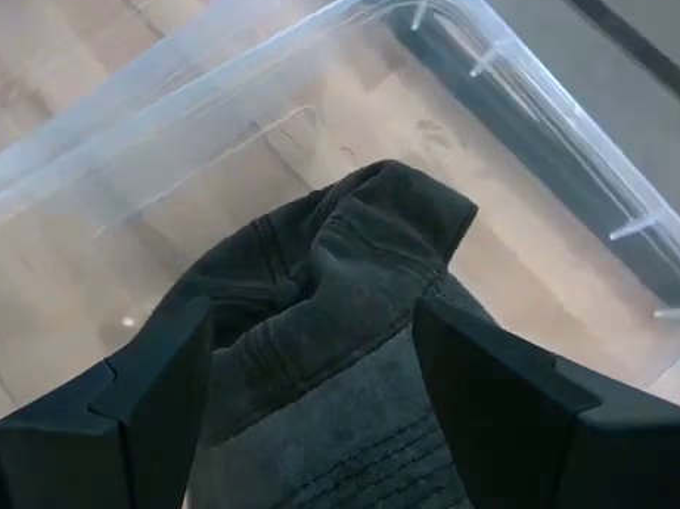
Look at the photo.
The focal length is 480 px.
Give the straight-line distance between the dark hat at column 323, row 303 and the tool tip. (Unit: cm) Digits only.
9

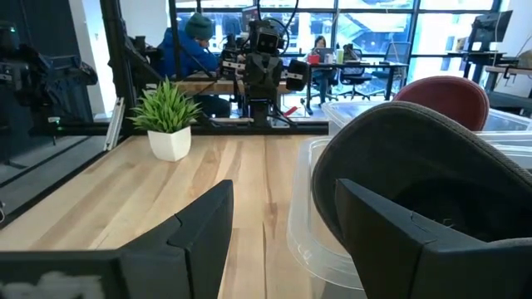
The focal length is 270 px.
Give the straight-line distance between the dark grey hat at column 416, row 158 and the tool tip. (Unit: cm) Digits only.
12

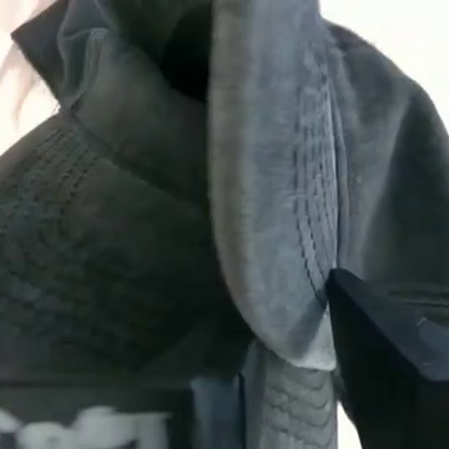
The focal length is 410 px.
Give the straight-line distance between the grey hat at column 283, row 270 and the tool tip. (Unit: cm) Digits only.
2

